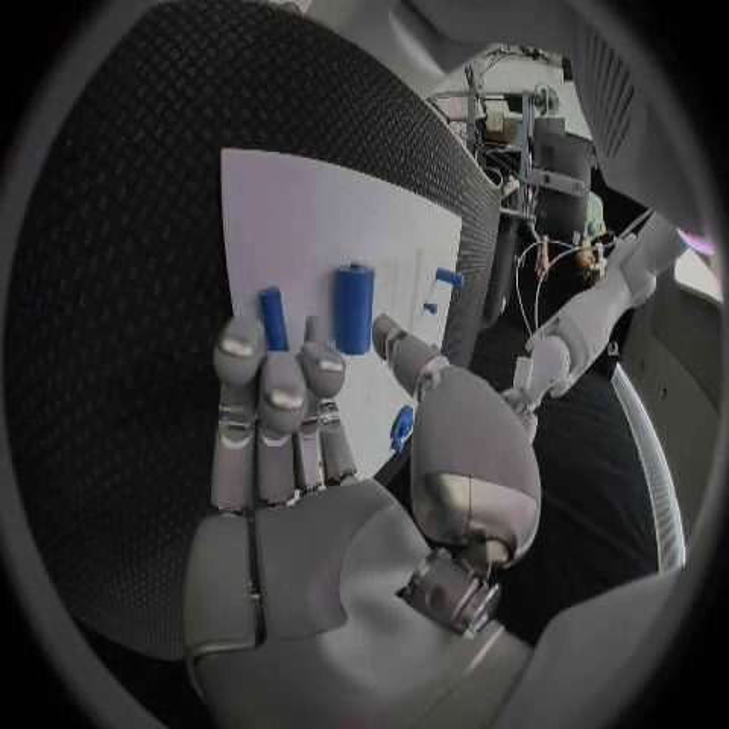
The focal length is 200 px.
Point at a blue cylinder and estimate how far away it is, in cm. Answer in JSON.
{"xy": [353, 284], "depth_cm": 15.5}
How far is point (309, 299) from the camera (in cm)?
16.0
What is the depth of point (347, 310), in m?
0.16
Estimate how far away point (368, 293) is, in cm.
16.3
